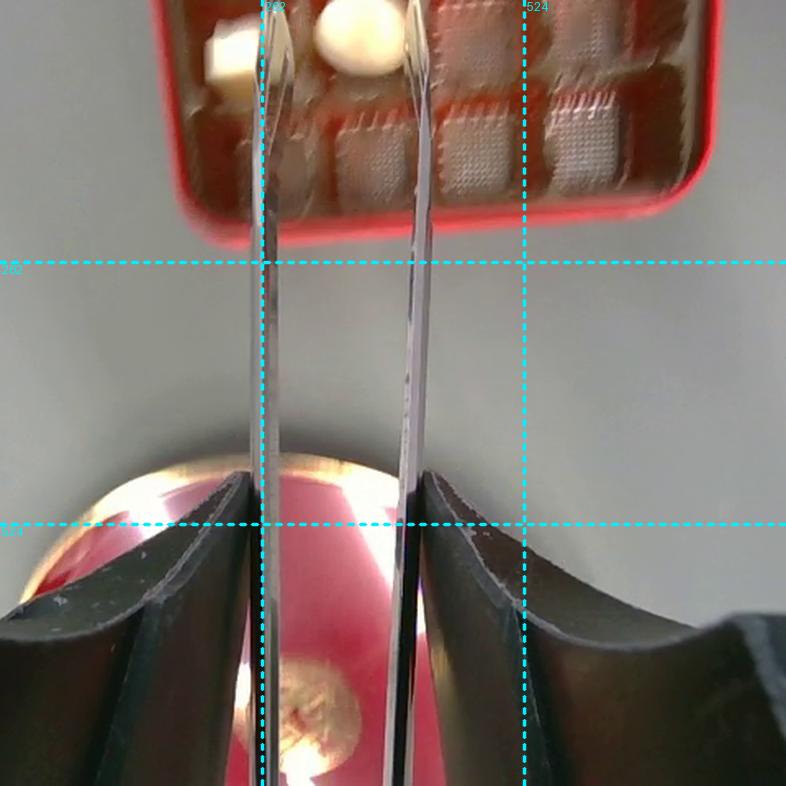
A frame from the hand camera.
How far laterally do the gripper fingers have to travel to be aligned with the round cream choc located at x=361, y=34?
Should be 0.8 cm to the right.

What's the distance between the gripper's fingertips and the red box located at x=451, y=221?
Approximately 11.5 cm.

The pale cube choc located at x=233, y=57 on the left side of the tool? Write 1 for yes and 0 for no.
1

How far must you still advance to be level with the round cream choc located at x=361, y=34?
17.3 cm ahead.

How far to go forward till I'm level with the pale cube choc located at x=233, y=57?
About 16.4 cm along the axis.

